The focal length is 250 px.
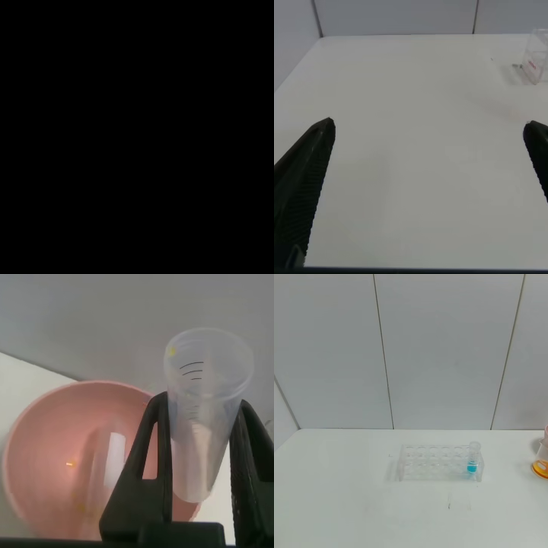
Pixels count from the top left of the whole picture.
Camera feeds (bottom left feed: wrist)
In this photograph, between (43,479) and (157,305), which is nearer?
(43,479)

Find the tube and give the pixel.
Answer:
(207, 380)

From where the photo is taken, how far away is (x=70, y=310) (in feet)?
0.852

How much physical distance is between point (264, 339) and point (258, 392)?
7.2 cm

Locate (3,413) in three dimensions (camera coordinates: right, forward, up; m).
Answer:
(-0.132, 0.272, -0.003)

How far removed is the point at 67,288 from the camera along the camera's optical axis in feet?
0.802

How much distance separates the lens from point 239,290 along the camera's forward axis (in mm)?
207

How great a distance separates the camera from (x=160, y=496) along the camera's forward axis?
77mm

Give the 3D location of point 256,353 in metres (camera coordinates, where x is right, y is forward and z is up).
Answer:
(0.126, 0.245, 0.061)

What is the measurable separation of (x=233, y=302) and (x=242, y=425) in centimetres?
16.4

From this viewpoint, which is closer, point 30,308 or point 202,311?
point 202,311

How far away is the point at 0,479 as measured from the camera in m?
0.233

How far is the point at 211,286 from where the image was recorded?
211 millimetres

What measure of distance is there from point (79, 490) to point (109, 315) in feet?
0.552

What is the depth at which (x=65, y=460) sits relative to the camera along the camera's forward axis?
0.230 m

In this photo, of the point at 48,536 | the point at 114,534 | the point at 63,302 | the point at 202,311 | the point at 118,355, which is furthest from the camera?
the point at 118,355

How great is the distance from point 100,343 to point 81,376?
0.191 feet

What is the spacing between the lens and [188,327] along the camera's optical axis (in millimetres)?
243
